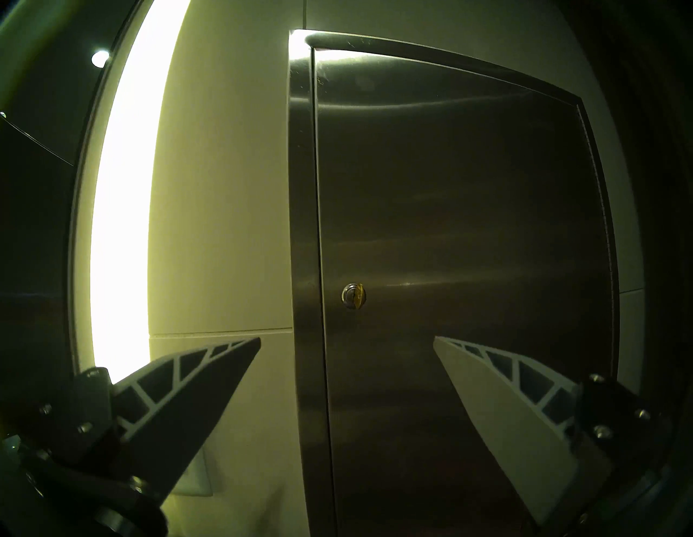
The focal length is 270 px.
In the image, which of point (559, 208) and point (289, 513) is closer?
point (289, 513)

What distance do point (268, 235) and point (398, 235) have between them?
116mm

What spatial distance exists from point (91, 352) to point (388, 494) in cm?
28.2

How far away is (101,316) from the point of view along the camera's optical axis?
0.173 metres

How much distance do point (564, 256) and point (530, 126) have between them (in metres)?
0.162

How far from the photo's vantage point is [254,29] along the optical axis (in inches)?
9.25

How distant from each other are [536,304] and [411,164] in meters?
0.200

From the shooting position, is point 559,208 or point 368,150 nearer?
point 368,150

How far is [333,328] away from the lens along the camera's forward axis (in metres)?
0.224

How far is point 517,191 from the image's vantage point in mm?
269

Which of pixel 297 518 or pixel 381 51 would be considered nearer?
pixel 297 518

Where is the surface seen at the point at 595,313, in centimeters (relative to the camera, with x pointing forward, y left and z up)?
(28.3, -31.6, -5.6)

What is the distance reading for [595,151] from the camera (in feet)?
1.006

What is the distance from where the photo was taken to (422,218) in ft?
0.805

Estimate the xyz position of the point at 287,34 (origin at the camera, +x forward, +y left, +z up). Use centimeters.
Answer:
(24.0, 6.2, 25.0)

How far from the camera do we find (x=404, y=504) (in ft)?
0.731

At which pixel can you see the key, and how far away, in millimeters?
[359,294], 229 millimeters

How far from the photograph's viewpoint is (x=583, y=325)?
27.7 cm
